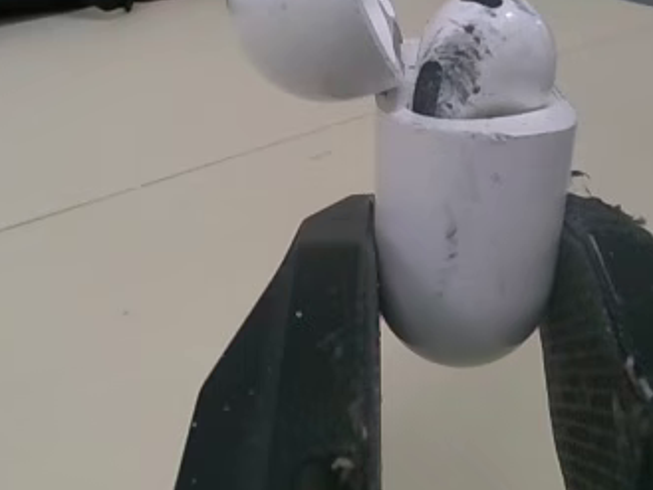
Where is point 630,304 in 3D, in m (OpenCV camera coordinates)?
(0.026, 0.005, 0.068)

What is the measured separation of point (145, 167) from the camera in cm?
34.6

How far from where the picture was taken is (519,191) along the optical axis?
0.074 m

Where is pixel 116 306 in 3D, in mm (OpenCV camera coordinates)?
(-65, 19, 258)

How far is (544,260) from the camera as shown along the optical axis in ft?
0.259

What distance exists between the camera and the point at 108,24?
0.527 metres

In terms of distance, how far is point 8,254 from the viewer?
28.3 cm

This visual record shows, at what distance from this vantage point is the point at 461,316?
3.14 inches

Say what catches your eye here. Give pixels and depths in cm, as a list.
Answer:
- earbud case (475, 217): 7.5 cm

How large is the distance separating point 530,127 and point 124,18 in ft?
1.693

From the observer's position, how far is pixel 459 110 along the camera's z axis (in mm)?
74

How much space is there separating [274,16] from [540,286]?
38mm

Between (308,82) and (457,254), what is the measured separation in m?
0.022

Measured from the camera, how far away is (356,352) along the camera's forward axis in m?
0.067
